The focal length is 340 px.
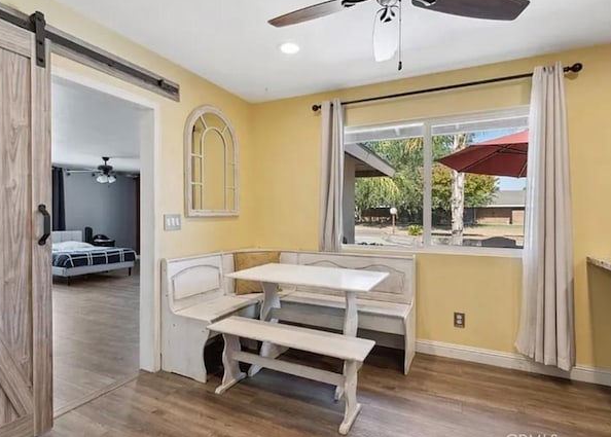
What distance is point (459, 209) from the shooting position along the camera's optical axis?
3.22 m

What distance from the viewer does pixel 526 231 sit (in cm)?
279

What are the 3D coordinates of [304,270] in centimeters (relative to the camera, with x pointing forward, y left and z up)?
(282, 1, -43)

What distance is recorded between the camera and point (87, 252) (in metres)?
6.57

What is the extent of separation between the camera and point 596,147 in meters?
2.66

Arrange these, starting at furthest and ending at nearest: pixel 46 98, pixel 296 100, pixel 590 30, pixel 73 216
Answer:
1. pixel 73 216
2. pixel 296 100
3. pixel 590 30
4. pixel 46 98

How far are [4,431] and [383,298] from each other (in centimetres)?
270

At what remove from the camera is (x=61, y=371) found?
2.72 meters

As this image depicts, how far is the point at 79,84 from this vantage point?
2190mm

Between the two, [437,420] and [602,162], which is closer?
[437,420]

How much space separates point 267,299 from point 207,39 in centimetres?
209

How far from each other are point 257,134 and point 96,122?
226cm

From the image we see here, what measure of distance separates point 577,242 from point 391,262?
55.7 inches

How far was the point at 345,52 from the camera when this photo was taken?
2.76m

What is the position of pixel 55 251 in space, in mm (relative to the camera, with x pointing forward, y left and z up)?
(6562, 4893, -641)

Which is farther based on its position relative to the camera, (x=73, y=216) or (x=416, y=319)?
(x=73, y=216)

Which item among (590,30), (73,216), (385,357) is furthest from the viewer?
(73,216)

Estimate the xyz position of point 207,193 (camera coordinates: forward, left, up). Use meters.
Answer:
(3.40, 0.99, 0.25)

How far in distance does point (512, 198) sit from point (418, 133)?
1.02m

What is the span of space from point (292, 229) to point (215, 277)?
103 cm

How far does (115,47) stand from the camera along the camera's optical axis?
242 centimetres

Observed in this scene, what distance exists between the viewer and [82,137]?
5.27m
